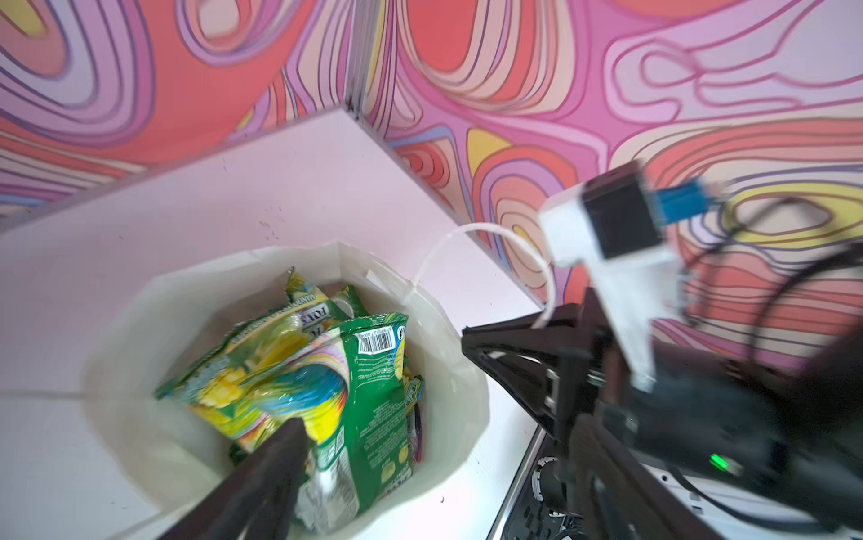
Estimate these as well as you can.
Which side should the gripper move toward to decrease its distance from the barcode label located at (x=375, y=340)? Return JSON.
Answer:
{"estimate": "left"}
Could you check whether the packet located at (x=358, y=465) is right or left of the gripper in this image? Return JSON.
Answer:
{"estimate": "left"}
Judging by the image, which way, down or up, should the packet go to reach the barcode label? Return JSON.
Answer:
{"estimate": "up"}
